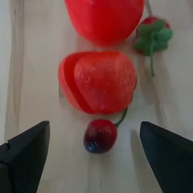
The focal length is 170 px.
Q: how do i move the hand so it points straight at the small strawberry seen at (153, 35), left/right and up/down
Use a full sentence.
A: The lateral and vertical move bringing the gripper in line with the small strawberry seen at (153, 35) is 2 inches right and 2 inches up.
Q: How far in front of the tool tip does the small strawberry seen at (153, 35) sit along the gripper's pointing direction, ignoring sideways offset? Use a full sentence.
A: In the pointing direction, the distance still to close between the jaws and the small strawberry seen at (153, 35) is 2 inches.
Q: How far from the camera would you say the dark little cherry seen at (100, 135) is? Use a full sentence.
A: The z-distance from the camera to the dark little cherry seen at (100, 135) is 4 inches.
